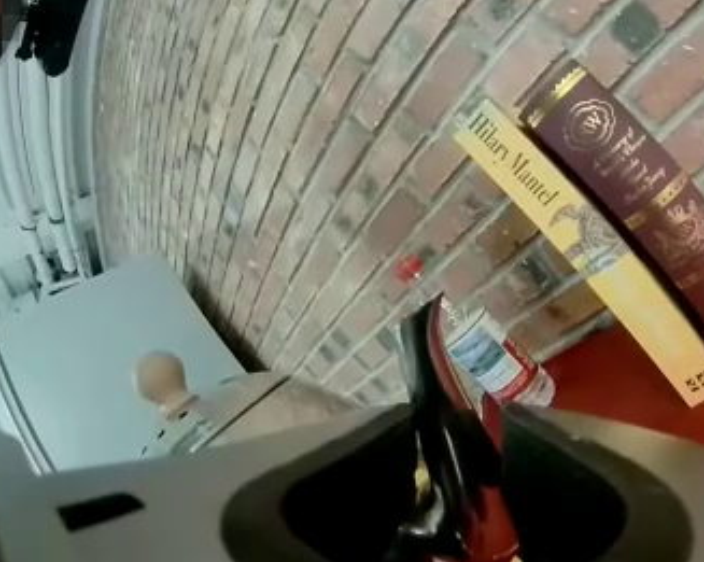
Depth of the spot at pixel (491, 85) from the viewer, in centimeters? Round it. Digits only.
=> 28
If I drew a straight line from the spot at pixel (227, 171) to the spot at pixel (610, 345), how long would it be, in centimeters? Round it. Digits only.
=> 71
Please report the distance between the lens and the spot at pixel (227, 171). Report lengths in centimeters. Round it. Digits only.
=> 65
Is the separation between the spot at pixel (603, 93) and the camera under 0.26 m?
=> Yes.
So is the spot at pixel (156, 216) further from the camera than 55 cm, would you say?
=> Yes.
